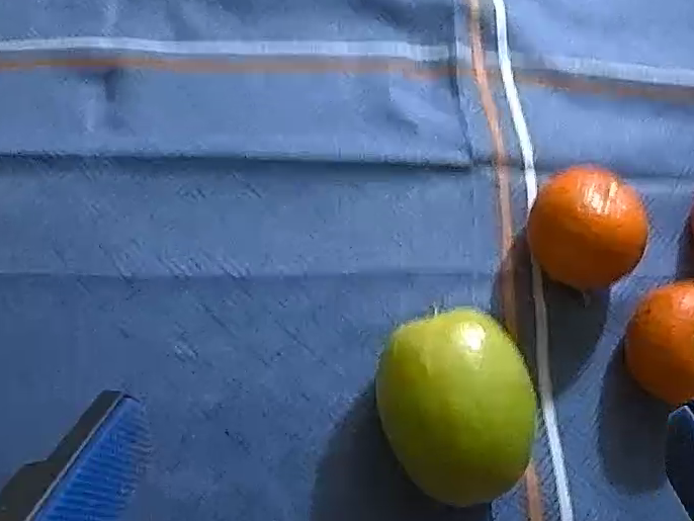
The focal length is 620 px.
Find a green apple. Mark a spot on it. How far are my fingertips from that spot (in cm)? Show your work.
Where the fingertips would meet: at (399, 375), depth ≈ 13.1 cm
Green apple: at (458, 405), depth ≈ 13.8 cm
Forward = object depth − fingertip depth = 13.8 − 13.1 = 0.7 cm
Right of the fingertips ≈ 1.4 cm
Down from the fingertips ≈ 0.9 cm
Total distance = √(forward² + right² + down²) = √(0.7² + 1.4² + 0.9²) = 1.8 cm
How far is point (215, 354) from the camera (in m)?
0.163
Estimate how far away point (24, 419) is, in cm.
14.5
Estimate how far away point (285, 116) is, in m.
0.191
